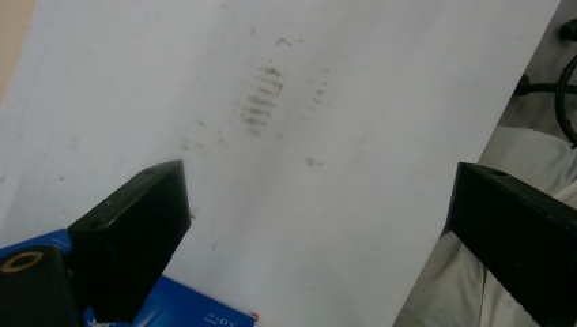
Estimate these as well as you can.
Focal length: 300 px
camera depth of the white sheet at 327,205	32.2 cm.
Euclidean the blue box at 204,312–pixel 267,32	30.0 cm.
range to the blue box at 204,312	30.7 cm.
